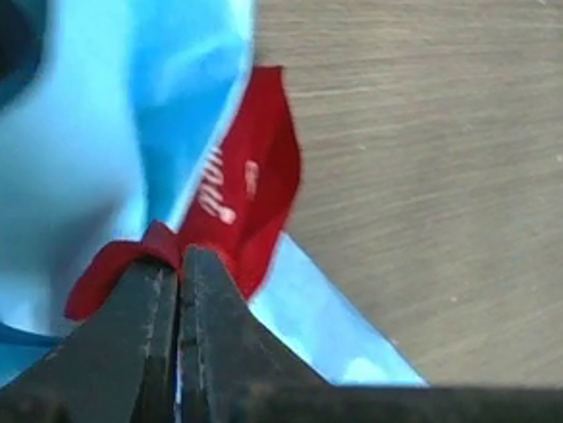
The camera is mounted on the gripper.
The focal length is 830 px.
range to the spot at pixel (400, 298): 0.390 metres
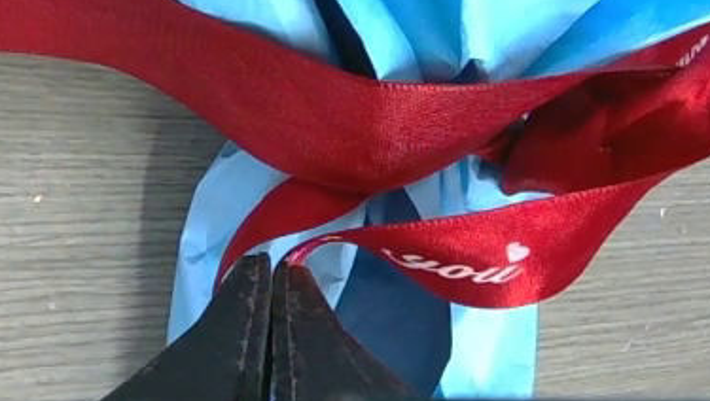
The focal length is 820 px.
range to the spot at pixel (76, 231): 0.197 metres
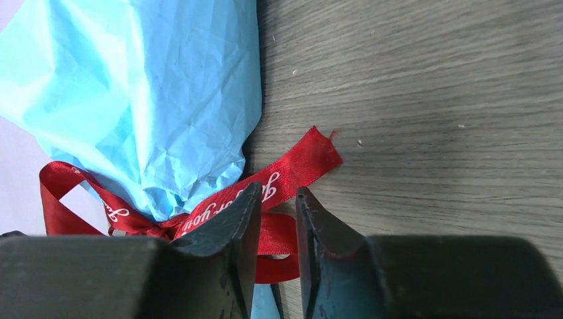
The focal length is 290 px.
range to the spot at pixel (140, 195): 0.186 metres
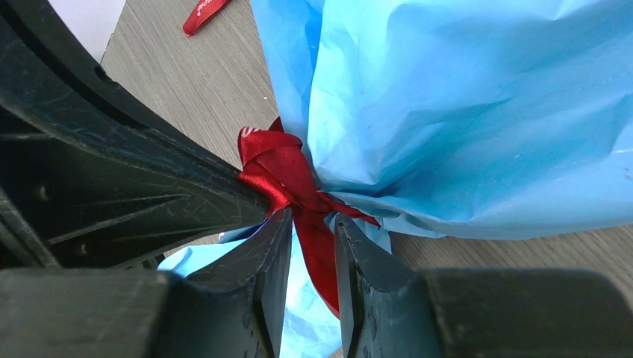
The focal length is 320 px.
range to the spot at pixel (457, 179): 0.122 metres
